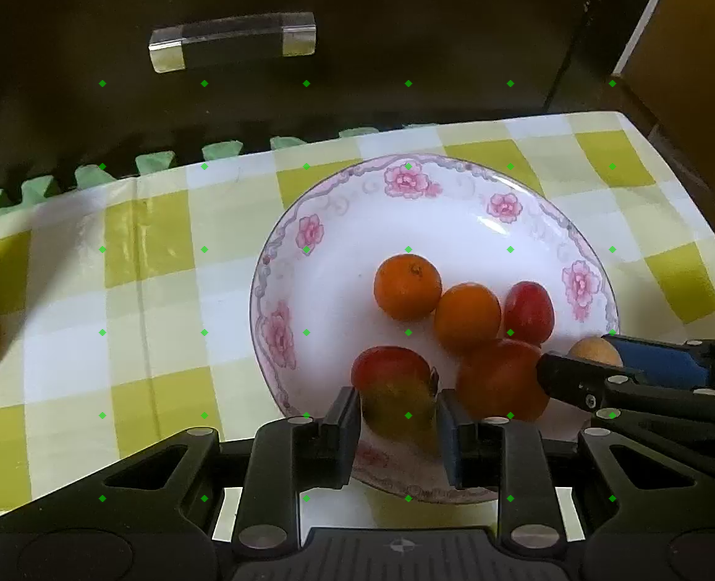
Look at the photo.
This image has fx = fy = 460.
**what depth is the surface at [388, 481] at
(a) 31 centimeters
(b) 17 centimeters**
b

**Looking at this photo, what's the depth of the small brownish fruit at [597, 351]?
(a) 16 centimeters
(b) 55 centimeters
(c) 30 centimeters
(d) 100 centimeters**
a

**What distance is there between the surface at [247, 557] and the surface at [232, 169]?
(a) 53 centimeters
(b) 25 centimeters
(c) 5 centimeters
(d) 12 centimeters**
b

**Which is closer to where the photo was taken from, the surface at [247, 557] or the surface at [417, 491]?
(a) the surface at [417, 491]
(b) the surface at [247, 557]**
b

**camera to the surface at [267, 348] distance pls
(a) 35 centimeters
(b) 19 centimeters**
b

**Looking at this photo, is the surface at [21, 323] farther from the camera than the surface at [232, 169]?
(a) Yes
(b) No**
b

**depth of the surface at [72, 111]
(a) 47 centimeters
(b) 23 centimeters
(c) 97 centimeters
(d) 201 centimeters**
b

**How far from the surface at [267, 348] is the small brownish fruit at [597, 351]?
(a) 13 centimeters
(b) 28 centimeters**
a

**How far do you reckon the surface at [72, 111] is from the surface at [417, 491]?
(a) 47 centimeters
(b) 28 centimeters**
b

